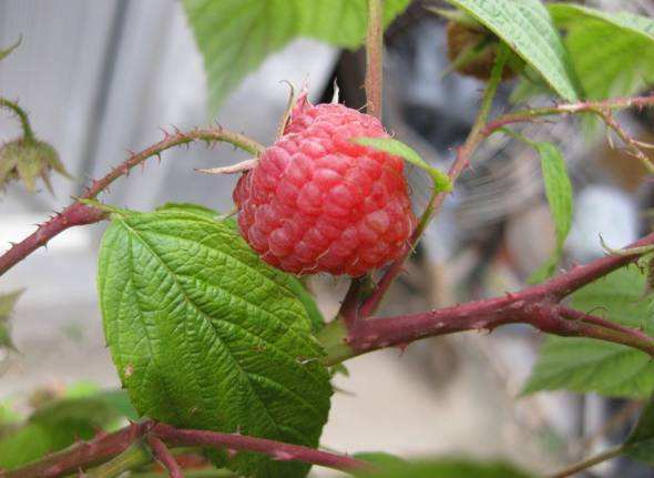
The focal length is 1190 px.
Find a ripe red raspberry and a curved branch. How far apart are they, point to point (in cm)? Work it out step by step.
Ripe red raspberry: pixel (325, 195), depth ≈ 13.3 cm
Curved branch: pixel (440, 196), depth ≈ 14.1 cm
Gap across the image ≈ 1.4 cm
Depth gap = 14.1 - 13.3 = 0.8 cm
Total distance = √(gap across the image² + depth gap²) = √(1.4² + 0.8²) = 1.6 cm
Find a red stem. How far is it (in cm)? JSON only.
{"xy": [257, 446], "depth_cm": 12.9}
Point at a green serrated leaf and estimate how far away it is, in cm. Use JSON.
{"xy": [555, 202], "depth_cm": 15.7}
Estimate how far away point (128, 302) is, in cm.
13.3
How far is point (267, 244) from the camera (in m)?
0.134
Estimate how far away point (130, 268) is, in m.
0.136
